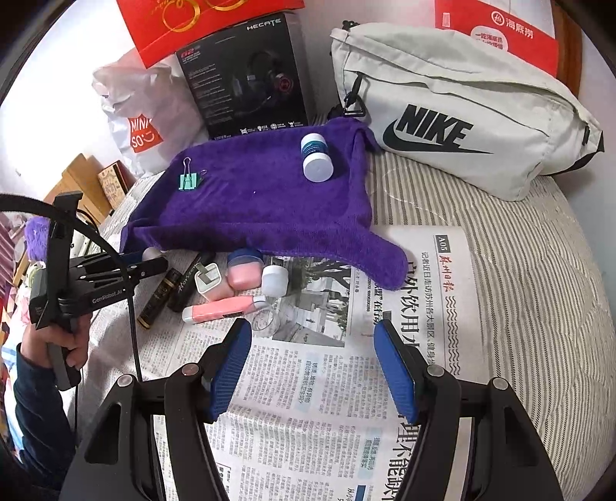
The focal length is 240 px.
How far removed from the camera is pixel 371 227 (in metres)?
0.233

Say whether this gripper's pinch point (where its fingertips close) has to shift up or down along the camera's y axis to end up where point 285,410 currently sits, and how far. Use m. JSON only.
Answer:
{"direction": "down", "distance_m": 0.072}

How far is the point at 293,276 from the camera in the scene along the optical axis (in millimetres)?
219

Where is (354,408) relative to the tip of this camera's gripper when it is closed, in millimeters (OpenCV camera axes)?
(27, 66, 13)

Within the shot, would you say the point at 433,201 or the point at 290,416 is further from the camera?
the point at 433,201

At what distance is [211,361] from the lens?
7.8 cm

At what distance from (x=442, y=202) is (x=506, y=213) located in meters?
0.095

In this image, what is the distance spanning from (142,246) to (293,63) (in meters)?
0.361

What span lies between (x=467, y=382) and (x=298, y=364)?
0.430ft

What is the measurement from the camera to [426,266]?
0.642ft

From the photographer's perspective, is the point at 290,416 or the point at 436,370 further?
the point at 290,416

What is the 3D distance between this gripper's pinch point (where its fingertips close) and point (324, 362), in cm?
5.8

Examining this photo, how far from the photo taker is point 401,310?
0.182 m

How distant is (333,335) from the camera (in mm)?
182

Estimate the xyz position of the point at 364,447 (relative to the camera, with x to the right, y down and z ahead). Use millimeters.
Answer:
(35, 127, 124)

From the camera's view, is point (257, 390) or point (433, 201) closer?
point (257, 390)

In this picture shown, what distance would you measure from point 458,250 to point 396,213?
80mm

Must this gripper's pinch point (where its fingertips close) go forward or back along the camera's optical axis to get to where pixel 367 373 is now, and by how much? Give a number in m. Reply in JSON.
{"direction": "forward", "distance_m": 0.030}

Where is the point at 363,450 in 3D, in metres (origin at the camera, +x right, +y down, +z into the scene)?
(0.034, 0.130, 0.124)

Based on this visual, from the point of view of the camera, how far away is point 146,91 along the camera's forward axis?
24.9 centimetres

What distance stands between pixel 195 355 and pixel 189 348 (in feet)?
0.034

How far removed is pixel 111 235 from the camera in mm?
324

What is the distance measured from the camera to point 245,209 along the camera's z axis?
0.909 ft

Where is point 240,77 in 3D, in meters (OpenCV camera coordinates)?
(-0.125, -0.315, 0.298)

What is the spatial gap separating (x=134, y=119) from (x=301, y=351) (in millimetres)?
491

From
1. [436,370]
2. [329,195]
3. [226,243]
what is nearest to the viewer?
[436,370]

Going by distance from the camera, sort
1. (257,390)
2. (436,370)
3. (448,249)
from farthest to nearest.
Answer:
(448,249) > (257,390) > (436,370)
